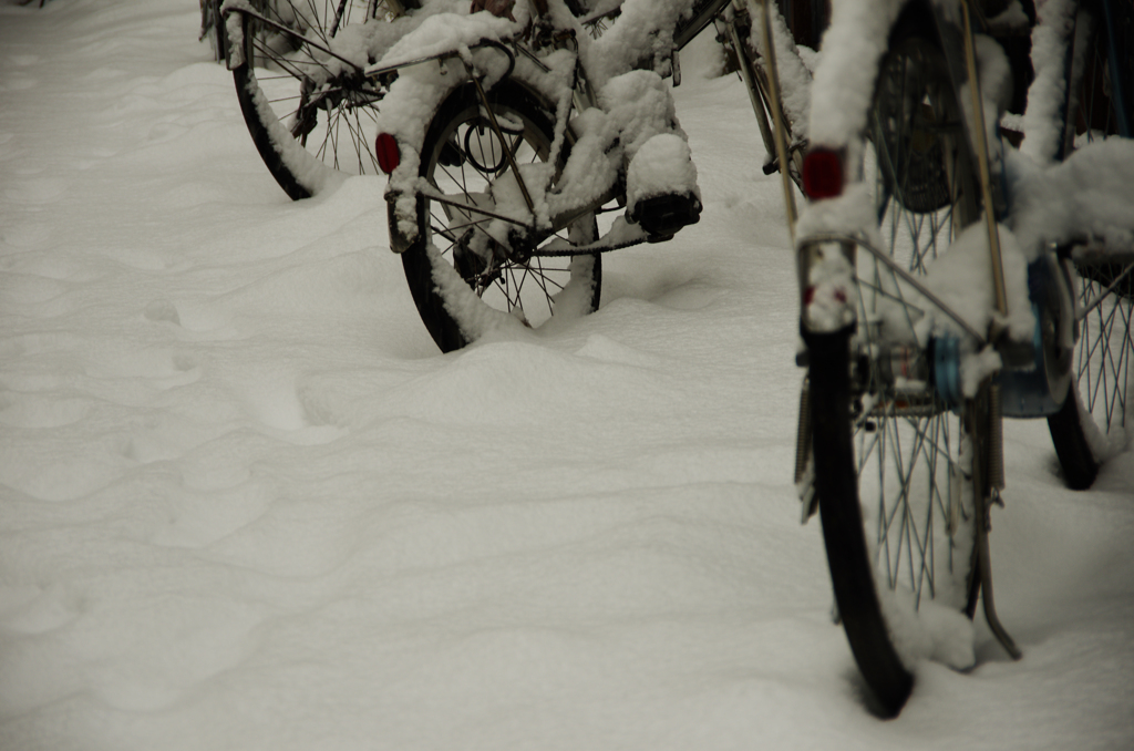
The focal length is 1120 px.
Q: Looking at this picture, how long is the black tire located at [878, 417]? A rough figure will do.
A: about 662 mm
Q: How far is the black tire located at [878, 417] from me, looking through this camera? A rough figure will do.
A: about 1047 mm
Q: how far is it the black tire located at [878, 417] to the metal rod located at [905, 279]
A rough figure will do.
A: about 137 mm
